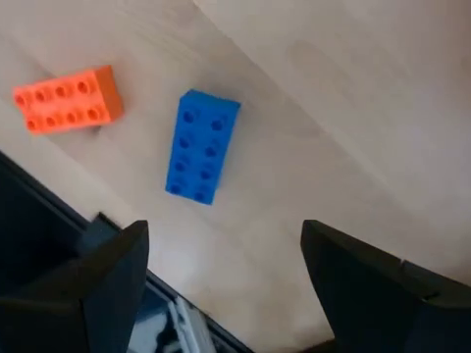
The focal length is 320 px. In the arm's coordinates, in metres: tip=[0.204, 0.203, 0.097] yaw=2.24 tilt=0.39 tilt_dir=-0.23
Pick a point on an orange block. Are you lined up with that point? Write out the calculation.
Orange block: pixel (70, 102)
Spot straight below the gripper: (264, 122)
Gap right in the picture ≈ -0.118 m
Gap up in the picture ≈ 0.005 m
Picture right, in the arm's axes = (cos(yaw), sin(yaw)) = (cos(2.24), sin(2.24)) = (-0.620, 0.784)
Picture up, in the arm's axes = (-sin(yaw), cos(yaw)) = (-0.784, -0.620)
Move = gap right × picture right + gap up × picture up = -0.118 × (-0.620, 0.784) + 0.005 × (-0.784, -0.620) = (0.069, -0.096) m
Target = tip + move = (0.204, 0.203) + (0.069, -0.096) = (0.273, 0.107) m
Length of the move = √(0.069² + (-0.096)²) = 0.118 m
Lined up (within 0.02 m)? 0.118 ≥ 0.02, so no
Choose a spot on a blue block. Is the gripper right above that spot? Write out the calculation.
Blue block: pixel (207, 112)
Spot straight below the gripper: (264, 122)
Gap right in the picture ≈ -0.029 m
Gap up in the picture ≈ 0.010 m
Picture right, in the arm's axes = (cos(yaw), sin(yaw)) = (cos(2.24), sin(2.24)) = (-0.620, 0.784)
Picture up, in the arm's axes = (-sin(yaw), cos(yaw)) = (-0.784, -0.620)
Move = gap right × picture right + gap up × picture up = -0.029 × (-0.620, 0.784) + 0.010 × (-0.784, -0.620) = (0.010, -0.029) m
Target = tip + move = (0.204, 0.203) + (0.010, -0.029) = (0.214, 0.174) m
Length of the move = √(0.010² + (-0.029)²) = 0.031 m
Lined up (within 0.02 m)? 0.031 ≥ 0.02, so no
